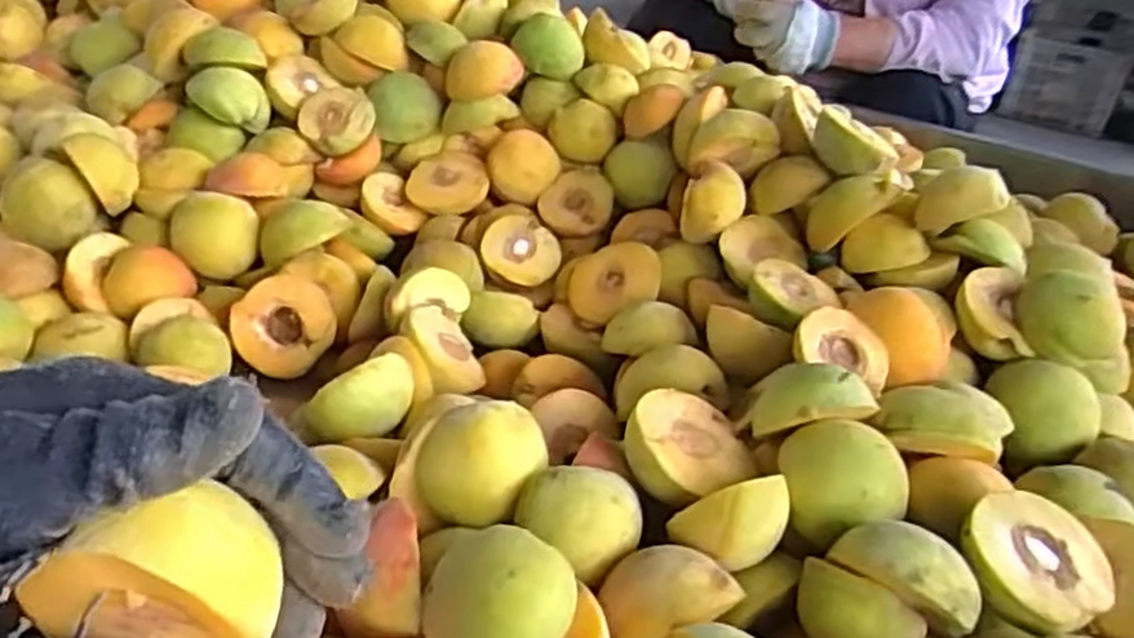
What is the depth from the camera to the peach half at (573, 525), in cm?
40.6
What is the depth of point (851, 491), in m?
0.41
